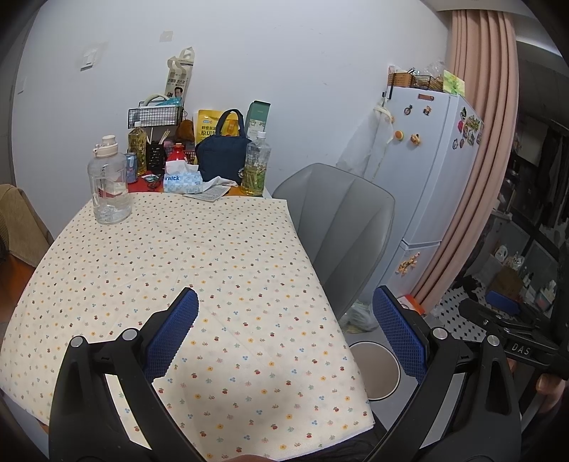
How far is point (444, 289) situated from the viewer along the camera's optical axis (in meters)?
1.188

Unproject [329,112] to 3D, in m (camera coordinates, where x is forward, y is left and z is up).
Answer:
(1.117, -0.262, 0.665)

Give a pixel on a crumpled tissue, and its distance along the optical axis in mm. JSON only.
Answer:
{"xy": [222, 182], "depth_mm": 797}

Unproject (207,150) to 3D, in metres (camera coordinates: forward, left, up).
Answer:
(0.749, 0.289, 0.290)

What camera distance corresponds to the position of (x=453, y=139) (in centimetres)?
77.0

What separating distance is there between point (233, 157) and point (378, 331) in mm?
1299

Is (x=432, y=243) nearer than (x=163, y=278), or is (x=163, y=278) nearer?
(x=163, y=278)

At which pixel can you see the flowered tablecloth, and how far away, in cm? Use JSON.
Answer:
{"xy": [199, 256], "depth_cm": 44.6}

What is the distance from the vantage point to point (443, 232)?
3.844 feet

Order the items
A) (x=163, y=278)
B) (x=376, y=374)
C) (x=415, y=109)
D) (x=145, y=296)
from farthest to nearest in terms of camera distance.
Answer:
(x=415, y=109) > (x=376, y=374) > (x=163, y=278) > (x=145, y=296)

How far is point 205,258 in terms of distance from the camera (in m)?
0.446

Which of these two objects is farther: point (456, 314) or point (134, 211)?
point (456, 314)

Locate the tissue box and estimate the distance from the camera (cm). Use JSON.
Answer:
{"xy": [180, 182], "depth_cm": 65.6}

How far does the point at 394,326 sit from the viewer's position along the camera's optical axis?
8.3 centimetres

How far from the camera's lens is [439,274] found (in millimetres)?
1222

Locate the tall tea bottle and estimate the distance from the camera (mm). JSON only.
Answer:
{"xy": [255, 167], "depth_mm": 744}

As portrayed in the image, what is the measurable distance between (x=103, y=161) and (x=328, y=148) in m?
1.158

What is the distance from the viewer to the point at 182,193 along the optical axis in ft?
2.196

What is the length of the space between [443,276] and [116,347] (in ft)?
5.395

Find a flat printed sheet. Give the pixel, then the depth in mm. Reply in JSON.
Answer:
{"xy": [210, 194], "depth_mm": 720}

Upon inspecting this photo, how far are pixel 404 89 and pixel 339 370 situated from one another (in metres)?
1.379

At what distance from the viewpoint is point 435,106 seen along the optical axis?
789 millimetres

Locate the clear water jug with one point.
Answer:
(108, 181)
